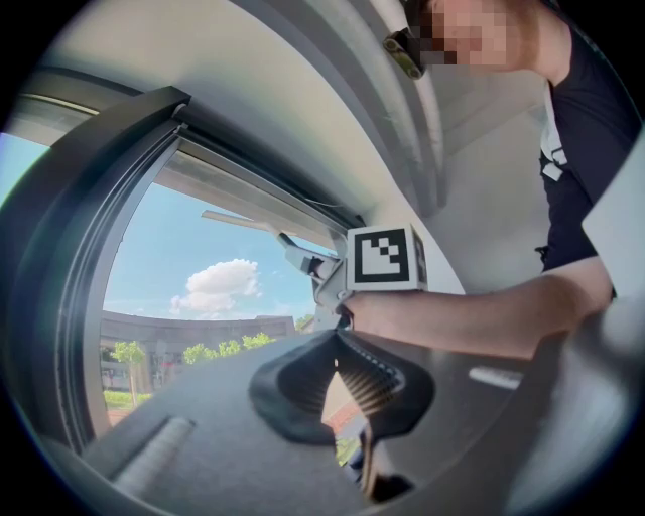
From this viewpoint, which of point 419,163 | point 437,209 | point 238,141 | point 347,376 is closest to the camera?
point 347,376

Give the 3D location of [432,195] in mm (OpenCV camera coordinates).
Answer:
(978, -548, 1201)

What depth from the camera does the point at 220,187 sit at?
1.180 ft

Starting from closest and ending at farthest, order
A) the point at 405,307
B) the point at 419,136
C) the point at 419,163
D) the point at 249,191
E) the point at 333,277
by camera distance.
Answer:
the point at 405,307
the point at 333,277
the point at 249,191
the point at 419,136
the point at 419,163

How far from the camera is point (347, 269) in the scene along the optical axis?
147 millimetres

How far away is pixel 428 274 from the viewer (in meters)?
0.568

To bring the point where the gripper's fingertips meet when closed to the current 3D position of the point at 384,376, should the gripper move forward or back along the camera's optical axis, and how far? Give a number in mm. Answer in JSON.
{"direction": "back", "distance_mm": 52}

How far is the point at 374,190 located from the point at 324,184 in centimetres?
26.7

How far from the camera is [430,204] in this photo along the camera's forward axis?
1.319 meters

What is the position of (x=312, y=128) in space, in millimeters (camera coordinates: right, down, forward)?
(-44, -378, 382)

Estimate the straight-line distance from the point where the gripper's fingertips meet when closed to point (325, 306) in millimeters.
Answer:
49

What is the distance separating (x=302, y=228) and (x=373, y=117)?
628 millimetres

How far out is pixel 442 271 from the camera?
53.2 centimetres

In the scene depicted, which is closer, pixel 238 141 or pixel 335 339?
pixel 335 339

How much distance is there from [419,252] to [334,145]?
19.06 inches

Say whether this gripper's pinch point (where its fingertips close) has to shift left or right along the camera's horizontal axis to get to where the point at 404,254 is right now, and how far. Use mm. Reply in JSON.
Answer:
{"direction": "right", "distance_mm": 59}

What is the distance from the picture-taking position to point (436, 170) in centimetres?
94.0

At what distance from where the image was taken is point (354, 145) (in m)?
0.465

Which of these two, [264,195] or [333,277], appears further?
[264,195]

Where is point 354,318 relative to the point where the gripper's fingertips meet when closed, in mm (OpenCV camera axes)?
(21, 16, 44)

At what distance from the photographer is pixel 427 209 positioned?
139.4 cm

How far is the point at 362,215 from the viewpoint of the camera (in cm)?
82.5

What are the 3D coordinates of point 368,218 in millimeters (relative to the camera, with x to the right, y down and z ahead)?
(221, -193, 798)

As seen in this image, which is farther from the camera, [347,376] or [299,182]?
[299,182]

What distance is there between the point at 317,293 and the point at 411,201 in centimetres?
141.0

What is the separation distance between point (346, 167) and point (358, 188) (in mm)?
141

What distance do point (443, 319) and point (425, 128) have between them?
3.393 ft
